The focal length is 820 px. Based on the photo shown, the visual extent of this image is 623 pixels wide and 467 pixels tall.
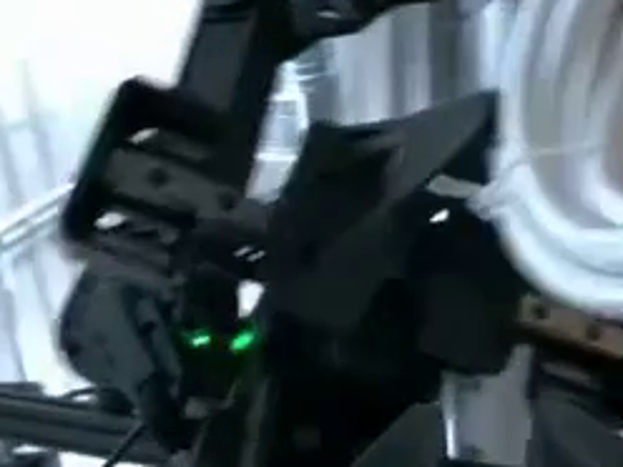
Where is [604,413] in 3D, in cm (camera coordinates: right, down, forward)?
(9.2, 5.7, 24.4)

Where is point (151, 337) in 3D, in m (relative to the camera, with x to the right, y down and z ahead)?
(-0.057, 0.038, 0.300)

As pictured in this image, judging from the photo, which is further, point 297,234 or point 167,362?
point 167,362

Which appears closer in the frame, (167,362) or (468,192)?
(468,192)

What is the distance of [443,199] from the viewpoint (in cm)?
20.9

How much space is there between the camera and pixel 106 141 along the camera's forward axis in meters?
0.236

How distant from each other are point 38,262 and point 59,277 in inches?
4.65

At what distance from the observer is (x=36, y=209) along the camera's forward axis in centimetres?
292.4

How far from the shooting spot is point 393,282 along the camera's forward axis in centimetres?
21.7

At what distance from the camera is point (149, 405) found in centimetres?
29.6

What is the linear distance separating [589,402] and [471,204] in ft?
0.276

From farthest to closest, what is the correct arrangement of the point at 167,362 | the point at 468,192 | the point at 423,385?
the point at 167,362, the point at 423,385, the point at 468,192

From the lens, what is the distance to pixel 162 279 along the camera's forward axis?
0.227 m

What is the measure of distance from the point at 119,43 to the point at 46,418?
2.844m

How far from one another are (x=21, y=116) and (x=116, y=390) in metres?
2.750

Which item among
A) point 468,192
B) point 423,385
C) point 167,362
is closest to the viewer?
point 468,192

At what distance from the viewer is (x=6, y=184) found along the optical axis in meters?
2.847

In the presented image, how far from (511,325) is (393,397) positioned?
42 mm

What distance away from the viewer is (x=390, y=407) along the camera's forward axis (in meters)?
0.236

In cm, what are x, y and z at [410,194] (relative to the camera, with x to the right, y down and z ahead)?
(2.6, -1.0, 20.6)

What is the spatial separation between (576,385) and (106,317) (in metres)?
0.179

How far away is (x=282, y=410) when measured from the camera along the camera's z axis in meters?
0.231
